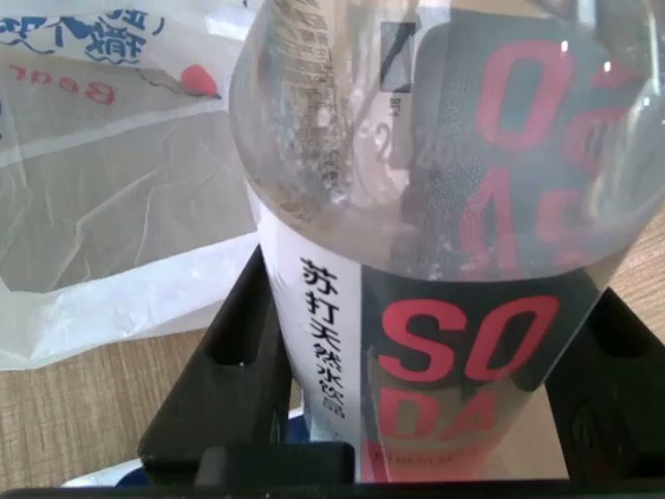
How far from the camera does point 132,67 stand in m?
0.309

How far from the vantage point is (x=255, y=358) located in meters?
0.085

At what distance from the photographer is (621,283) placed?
314 millimetres

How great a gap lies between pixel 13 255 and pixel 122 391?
3.49 inches

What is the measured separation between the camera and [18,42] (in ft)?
0.928

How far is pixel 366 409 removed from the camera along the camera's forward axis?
0.083 meters

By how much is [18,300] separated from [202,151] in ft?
0.517

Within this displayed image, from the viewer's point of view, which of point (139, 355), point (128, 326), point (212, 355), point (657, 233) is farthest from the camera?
point (657, 233)

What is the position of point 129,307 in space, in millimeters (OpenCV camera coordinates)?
(-81, 23, 188)

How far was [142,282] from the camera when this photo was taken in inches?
7.51

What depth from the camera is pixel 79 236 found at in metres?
0.252

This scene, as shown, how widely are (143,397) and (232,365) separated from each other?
0.164 metres

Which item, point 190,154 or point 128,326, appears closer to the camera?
point 128,326

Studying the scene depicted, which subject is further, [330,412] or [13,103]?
[13,103]

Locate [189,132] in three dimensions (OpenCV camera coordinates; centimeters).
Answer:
(-9.4, -7.8, 30.5)

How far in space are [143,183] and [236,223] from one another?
5.8 cm

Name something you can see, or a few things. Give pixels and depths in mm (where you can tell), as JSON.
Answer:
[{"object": "shopping bag", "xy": [76, 180], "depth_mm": 267}, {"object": "bottle", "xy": [459, 237]}]

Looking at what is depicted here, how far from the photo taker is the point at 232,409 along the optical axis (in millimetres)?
75
